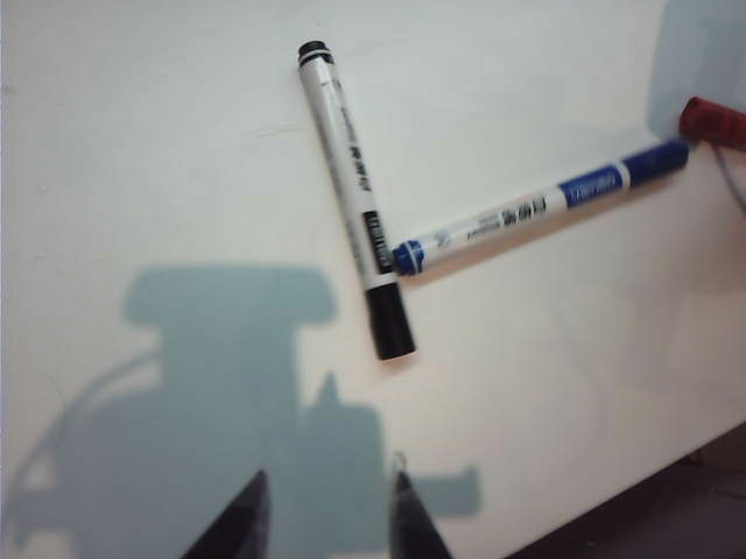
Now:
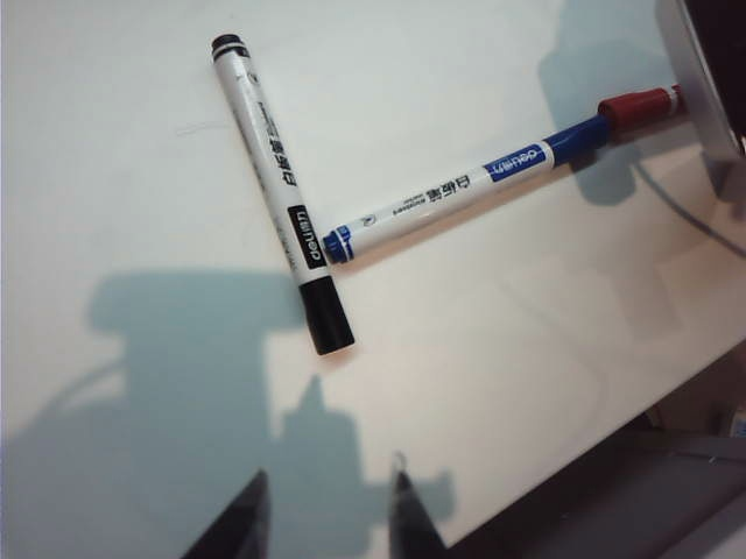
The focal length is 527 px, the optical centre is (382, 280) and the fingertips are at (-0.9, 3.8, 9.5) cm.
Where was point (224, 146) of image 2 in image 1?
[302, 149]
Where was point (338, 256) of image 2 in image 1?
[407, 269]
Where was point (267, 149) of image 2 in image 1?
[346, 155]
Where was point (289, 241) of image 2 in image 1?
[359, 246]
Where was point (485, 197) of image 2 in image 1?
[559, 219]
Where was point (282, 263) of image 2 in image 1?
[350, 266]
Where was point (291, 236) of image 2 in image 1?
[362, 241]
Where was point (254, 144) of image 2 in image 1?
[333, 150]
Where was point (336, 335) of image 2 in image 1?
[398, 343]
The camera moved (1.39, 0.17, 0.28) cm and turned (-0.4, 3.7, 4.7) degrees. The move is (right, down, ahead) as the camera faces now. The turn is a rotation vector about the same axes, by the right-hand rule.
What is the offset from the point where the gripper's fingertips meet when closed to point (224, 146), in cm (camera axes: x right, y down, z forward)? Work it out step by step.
Match in image 1: (302, 149)
Lens distortion: small
With the camera's turn undone = (302, 149) rotated by (0.4, -3.7, -4.7) degrees = (256, 152)
Disparity in x = 256 - 224 = 32 px
Pixels from centre = 256 - 382 = -126 px
Depth = (focal length * move right - pixels from centre * move ahead) / disparity = (527 * 1.39 - (-126) * 0.28) / 32 = (732.53 - (-35.28)) / 32 = 767.81 / 32 = 24.0 cm
Right of the camera = (x - centre x) * depth / focal length = (224 - 382) * 24.0 / 527 = -7.2 cm
Down from the camera = (y - centre y) * depth / focal length = (146 - 280) * 24.0 / 527 = -6.1 cm
Offset = (right, down, depth) - fingertips = (-7.2, -6.1, 24.0) - (-0.9, 3.8, 9.5) = (-6.3, -9.9, 14.5) cm
If I closed now, would that point be between the fingertips? no
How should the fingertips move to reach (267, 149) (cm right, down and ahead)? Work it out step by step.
Match in image 1: (346, 155)
Lens distortion: small
With the camera's turn undone = (346, 155) rotated by (0.4, -3.7, -4.7) degrees = (301, 155)
Disparity in x = 301 - 267 = 34 px
Pixels from centre = 301 - 382 = -81 px
Depth = (focal length * move right - pixels from centre * move ahead) / disparity = (527 * 1.39 - (-81) * 0.28) / 34 = (732.53 - (-22.68)) / 34 = 755.21 / 34 = 22.2 cm
Right of the camera = (x - centre x) * depth / focal length = (267 - 382) * 22.2 / 527 = -4.8 cm
Down from the camera = (y - centre y) * depth / focal length = (149 - 280) * 22.2 / 527 = -5.5 cm
Offset = (right, down, depth) - fingertips = (-4.8, -5.5, 22.2) - (-0.9, 3.8, 9.5) = (-3.9, -9.3, 12.7) cm
If I closed now, would that point be between the fingertips? no
